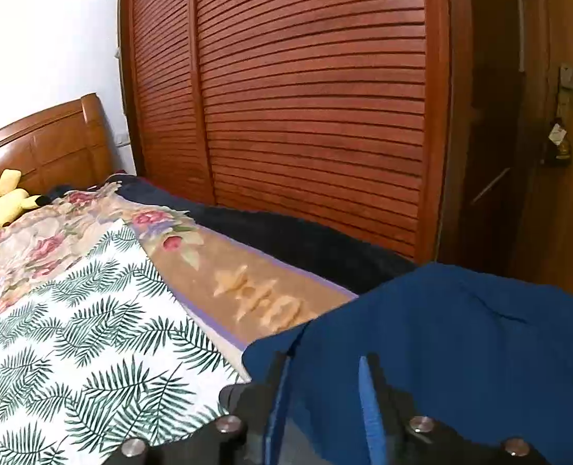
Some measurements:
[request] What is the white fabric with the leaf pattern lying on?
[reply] On the bed, over the floral bedding.
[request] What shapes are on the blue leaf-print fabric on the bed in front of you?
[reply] Fern-like leaves, but they're green on white, not blue.
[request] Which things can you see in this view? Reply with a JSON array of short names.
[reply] ["bed", "wooden headboard", "leaf-print fabric", "floral bedding", "yellow plush toy", "slatted wooden wardrobe", "dark blue fabric", "padlock", "gripper"]
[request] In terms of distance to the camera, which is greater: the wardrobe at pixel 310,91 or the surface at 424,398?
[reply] The farther one is the wardrobe at pixel 310,91.
